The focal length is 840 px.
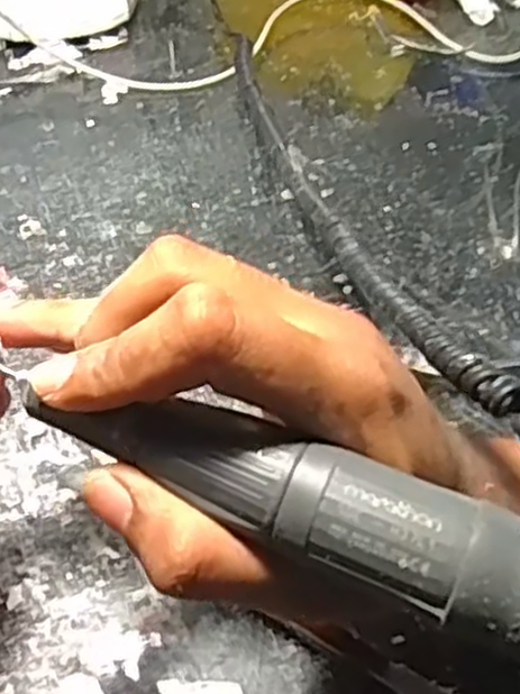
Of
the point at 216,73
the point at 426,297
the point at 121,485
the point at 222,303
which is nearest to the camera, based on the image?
the point at 222,303

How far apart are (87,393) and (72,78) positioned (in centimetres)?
36.5

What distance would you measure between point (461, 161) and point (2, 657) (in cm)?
33.7

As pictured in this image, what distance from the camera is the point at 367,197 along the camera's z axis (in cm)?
43.8

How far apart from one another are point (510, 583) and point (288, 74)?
0.408 meters

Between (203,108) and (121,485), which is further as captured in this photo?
(203,108)

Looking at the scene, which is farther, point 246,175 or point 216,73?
point 216,73

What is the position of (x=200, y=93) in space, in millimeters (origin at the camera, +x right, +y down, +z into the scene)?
(-36, -153, 496)

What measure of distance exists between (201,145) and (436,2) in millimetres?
232

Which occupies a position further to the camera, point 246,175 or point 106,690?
point 246,175

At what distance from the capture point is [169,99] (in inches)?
19.36

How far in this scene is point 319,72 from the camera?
51.8 centimetres

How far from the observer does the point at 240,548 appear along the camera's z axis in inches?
7.60

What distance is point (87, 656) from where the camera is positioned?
0.910 feet

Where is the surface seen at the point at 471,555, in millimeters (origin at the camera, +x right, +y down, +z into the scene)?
(43, 42, 176)

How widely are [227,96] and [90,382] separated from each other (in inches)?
13.56

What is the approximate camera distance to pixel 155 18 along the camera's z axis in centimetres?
55.4

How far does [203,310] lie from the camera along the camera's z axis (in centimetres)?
17.5

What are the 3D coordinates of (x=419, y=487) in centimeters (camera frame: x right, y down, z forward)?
(3.6, 3.1, 19.1)

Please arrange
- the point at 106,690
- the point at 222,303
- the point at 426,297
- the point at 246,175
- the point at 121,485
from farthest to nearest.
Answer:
the point at 246,175 → the point at 426,297 → the point at 106,690 → the point at 121,485 → the point at 222,303

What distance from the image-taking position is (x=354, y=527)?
181 mm

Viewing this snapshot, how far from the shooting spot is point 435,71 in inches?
20.73

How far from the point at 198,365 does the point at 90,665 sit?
0.476 ft
